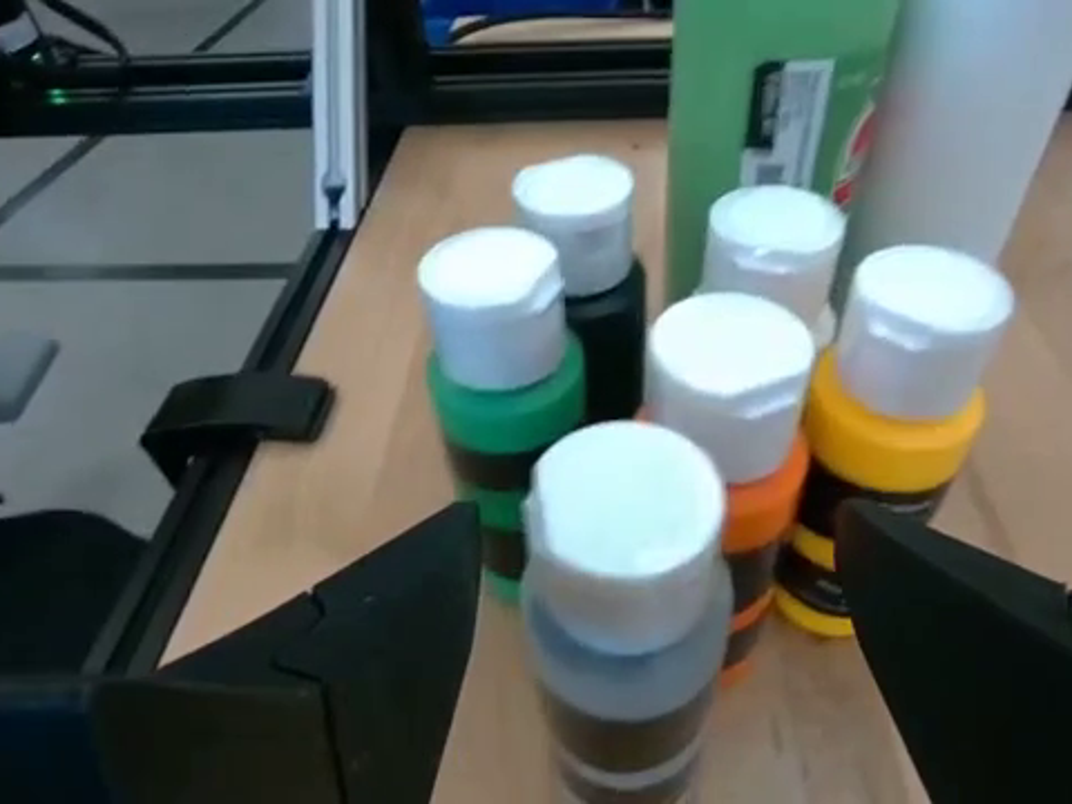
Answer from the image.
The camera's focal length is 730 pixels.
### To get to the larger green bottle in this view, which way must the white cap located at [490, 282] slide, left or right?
Right

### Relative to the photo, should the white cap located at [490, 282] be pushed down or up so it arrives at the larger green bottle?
Up

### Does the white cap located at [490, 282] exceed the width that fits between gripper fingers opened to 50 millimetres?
No

